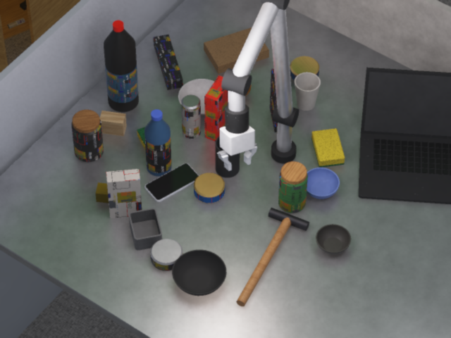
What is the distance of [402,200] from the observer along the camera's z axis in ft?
13.636

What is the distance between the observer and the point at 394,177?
165.26 inches

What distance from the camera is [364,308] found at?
3.940 m

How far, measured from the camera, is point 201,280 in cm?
398.8

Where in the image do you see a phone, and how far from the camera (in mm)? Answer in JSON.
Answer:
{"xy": [171, 182], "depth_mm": 4188}

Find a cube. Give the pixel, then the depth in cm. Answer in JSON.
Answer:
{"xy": [101, 193], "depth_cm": 412.6}

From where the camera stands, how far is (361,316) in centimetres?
392.4

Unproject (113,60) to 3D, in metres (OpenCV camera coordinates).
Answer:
(-0.306, -0.296, 4.199)

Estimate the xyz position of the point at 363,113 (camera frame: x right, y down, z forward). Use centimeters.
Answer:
(38.5, -15.4, 426.3)

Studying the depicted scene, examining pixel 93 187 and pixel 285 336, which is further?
pixel 93 187

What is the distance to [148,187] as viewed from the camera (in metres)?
4.177

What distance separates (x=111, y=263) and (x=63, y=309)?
942 mm

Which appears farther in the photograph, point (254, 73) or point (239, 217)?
point (254, 73)

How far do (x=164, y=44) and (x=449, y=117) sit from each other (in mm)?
858

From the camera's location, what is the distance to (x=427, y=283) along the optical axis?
13.092 feet

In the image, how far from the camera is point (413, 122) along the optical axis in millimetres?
4267

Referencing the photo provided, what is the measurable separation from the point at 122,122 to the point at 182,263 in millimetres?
495

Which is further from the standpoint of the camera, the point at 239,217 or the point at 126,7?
the point at 126,7

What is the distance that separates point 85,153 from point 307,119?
63.9 centimetres
